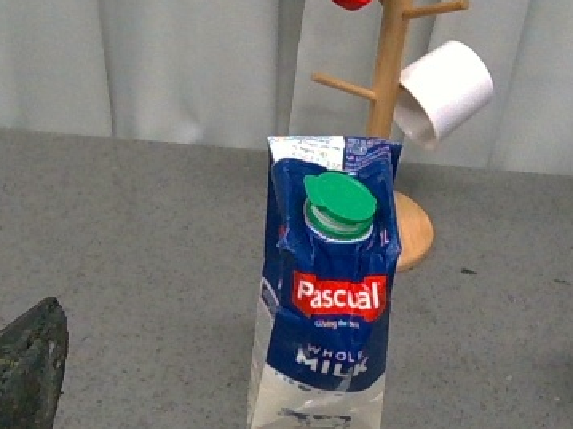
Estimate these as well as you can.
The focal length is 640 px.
Does the cup seen at (449,83) measure wider than 30 millimeters across? (Y/N) Y
Estimate the actual length of the cup seen at (449,83). Answer in a sentence. I'd guess 89 millimeters.
At what distance from the camera does the cup seen at (449,83) appear? Answer in a sentence. The cup seen at (449,83) sits about 510 millimeters away.
